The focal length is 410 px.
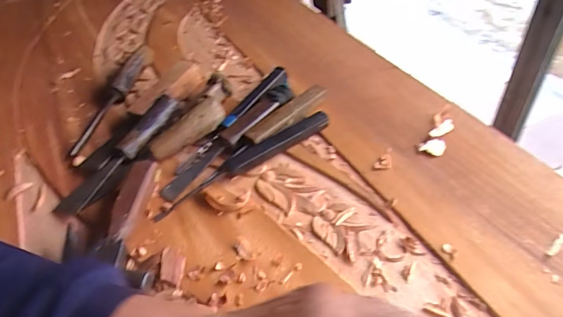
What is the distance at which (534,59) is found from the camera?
4.114ft

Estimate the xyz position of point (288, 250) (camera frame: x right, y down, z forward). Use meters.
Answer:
(0.007, 0.091, 0.403)

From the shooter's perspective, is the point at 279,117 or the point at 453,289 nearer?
the point at 453,289

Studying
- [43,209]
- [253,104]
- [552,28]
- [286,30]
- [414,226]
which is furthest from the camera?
[552,28]

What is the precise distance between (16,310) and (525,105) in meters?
1.520

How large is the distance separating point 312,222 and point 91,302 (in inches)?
8.82

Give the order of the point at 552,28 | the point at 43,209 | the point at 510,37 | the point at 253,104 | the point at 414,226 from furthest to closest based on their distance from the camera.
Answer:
1. the point at 510,37
2. the point at 552,28
3. the point at 253,104
4. the point at 43,209
5. the point at 414,226

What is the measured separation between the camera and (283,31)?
2.436 ft

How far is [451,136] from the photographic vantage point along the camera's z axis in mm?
497

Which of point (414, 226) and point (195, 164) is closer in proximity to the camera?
point (414, 226)

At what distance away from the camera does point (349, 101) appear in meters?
0.556

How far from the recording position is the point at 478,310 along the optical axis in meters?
0.349

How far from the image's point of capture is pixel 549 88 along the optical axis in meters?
1.879

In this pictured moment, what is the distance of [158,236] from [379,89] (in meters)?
0.354

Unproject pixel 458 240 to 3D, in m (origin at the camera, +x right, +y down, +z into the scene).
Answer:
(0.171, 0.080, 0.393)

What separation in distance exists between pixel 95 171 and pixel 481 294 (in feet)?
1.420

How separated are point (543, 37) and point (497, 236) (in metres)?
1.072

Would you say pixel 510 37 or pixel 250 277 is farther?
pixel 510 37

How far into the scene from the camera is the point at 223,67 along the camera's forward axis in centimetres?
65.9

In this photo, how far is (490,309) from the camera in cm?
34.7

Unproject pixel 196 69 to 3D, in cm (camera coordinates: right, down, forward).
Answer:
(-12.4, -13.0, 59.0)

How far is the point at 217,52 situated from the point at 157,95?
0.590 ft

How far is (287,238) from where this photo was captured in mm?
417
